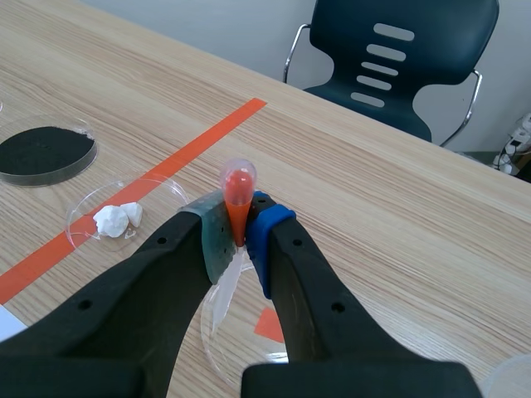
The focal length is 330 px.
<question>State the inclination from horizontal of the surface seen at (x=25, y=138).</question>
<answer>Approximately 3 deg</answer>
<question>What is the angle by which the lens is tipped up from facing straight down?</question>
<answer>Approximately 43 deg</answer>
